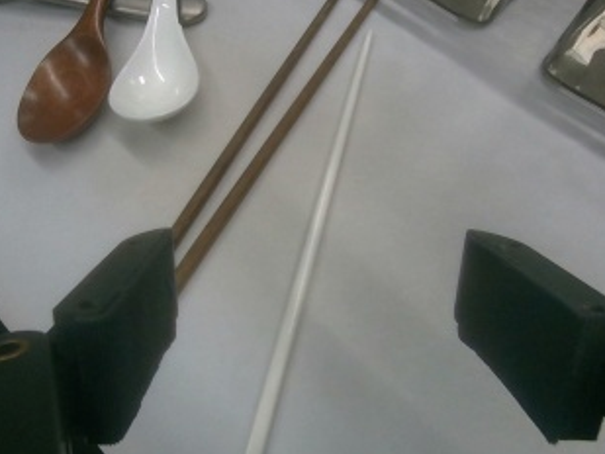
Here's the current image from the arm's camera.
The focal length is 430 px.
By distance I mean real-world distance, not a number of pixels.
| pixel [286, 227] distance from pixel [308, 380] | 7 cm. |
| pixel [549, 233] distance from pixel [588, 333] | 14 cm. |
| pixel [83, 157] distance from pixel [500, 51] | 22 cm. |
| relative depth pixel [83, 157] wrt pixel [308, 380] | 3 cm. |
